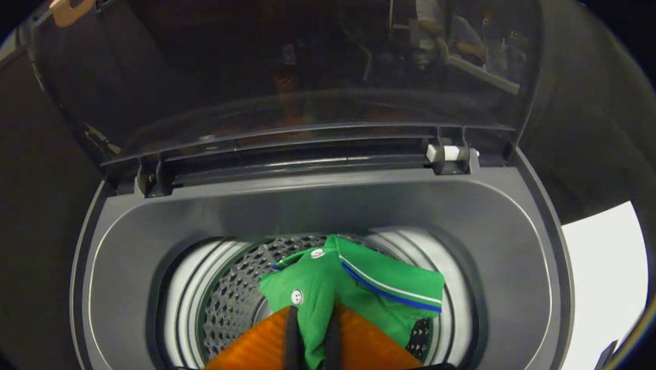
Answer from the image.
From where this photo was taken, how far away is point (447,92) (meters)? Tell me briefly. Maybe 0.181 meters.
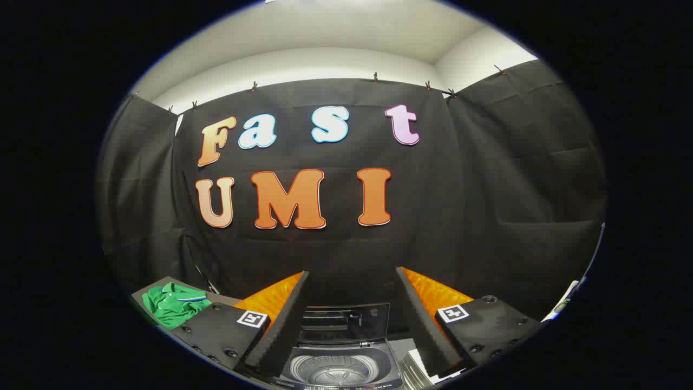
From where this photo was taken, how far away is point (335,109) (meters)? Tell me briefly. Maybe 0.857 meters.
